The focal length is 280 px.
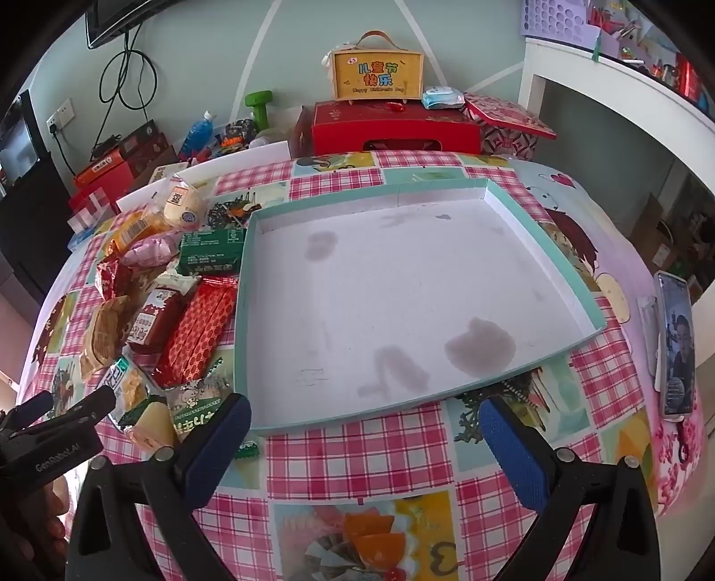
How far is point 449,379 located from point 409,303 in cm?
7.2

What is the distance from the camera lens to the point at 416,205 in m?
0.308

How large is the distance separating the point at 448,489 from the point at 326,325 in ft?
0.508

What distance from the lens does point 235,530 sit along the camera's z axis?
0.437ft

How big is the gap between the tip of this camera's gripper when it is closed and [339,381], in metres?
0.068

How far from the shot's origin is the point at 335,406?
0.184 metres

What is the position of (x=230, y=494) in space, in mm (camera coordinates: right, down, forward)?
(-93, 127, 149)

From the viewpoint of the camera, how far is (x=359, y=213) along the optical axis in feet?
0.992

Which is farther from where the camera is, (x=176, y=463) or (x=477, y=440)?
(x=477, y=440)

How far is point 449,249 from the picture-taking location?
0.263 meters

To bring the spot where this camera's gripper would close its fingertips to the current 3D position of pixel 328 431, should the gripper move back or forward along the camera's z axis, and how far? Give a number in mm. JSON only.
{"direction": "forward", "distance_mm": 47}

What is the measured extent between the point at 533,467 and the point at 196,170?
56.6cm

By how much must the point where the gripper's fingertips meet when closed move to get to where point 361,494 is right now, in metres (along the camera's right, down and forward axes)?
(-0.002, 0.079, 0.021)

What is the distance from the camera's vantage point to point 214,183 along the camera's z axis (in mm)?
360

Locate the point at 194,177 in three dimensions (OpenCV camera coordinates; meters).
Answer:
(-0.308, -0.253, 0.388)

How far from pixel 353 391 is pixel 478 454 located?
0.100m

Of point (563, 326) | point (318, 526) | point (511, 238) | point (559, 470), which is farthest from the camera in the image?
point (511, 238)

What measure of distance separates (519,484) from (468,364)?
13.2cm

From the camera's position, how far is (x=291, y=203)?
281 millimetres

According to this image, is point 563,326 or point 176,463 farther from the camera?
point 563,326

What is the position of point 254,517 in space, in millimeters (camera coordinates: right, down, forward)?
(-73, 138, 140)

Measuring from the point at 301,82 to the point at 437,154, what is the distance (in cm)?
45.8

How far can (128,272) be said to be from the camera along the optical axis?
255 millimetres

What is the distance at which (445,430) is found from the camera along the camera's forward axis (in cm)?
17.2

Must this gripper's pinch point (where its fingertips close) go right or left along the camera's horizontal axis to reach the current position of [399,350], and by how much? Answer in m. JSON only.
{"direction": "right", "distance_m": 0.026}

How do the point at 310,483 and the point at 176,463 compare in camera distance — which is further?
the point at 310,483

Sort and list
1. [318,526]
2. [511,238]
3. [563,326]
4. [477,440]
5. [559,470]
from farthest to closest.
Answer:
[511,238] > [563,326] > [477,440] > [318,526] > [559,470]
